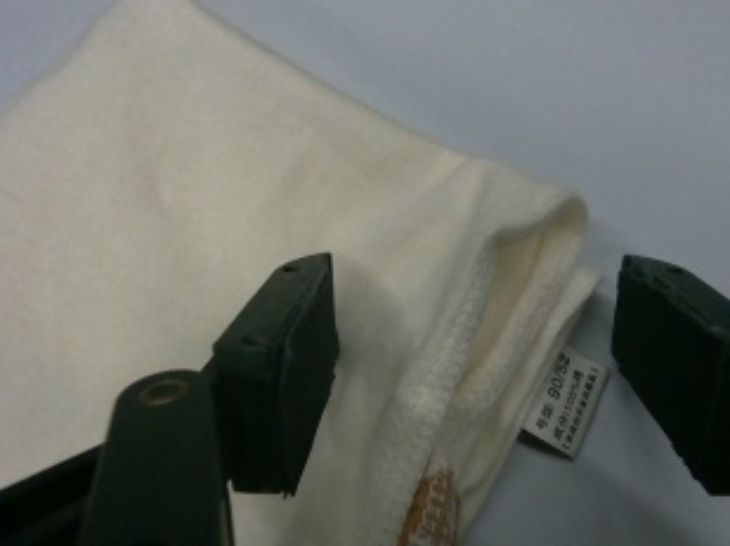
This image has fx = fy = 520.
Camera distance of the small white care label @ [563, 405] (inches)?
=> 4 in or so.
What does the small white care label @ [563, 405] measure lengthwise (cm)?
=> Roughly 2 cm.
